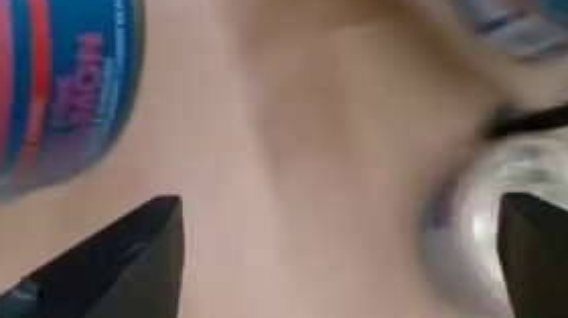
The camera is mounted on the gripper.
is the spot at pixel <59, 314> nearer to camera compared to the spot at pixel <226, 45>
Return a boolean. true
At what distance from the camera does the spot at pixel <199, 262> appear? I need it in cm. 28.7 cm
The spot at pixel <161, 308> closer than the spot at pixel <323, 201>? Return a boolean. true
the camera and the spot at pixel <441, 310> less than 10 cm apart? Return a boolean. false
Estimate the camera's range to the spot at pixel <232, 96>. I need it in cm. 30.4 cm
Between the spot at pixel <161, 308> and the spot at pixel <441, 310>, what's the distance? I need it in cm. 24.2 cm
What distance is there between the spot at pixel <199, 262> and the spot at pixel <226, 45>? I need it in cm. 10.0 cm
From the spot at pixel <323, 201>, how far is the spot at pixel <59, 314>? I need it in cm. 24.3 cm
